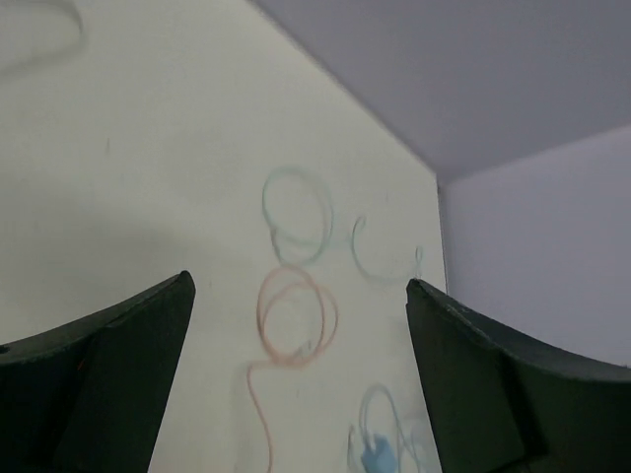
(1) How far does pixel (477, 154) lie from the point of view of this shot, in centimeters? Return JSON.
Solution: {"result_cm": 86.6}
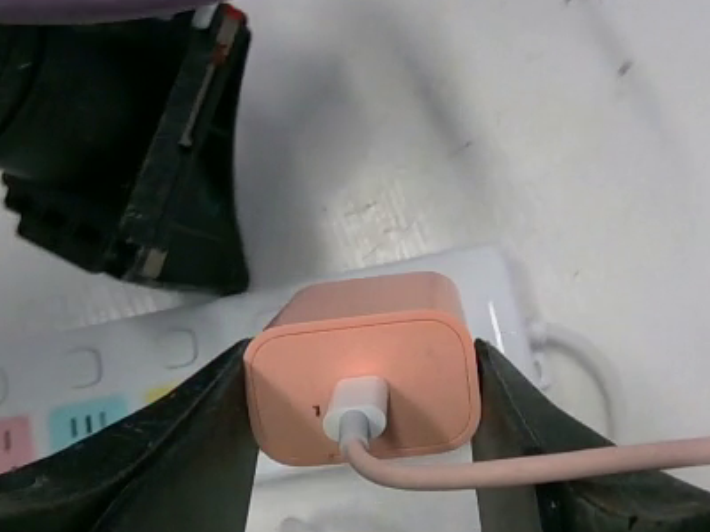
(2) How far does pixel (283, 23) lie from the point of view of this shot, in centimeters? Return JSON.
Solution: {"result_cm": 36.4}
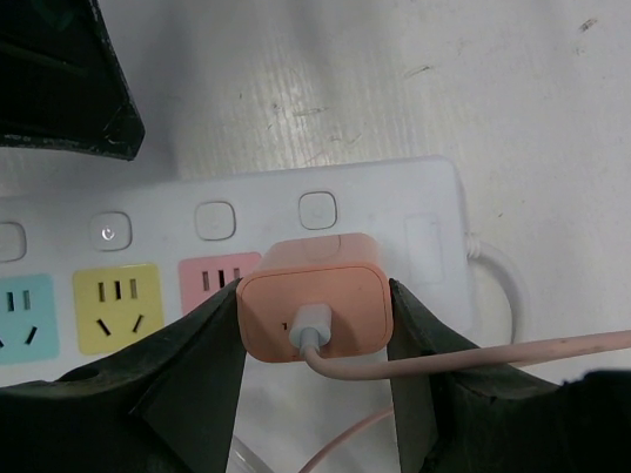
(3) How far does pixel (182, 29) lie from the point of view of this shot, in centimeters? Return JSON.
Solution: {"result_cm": 22.0}
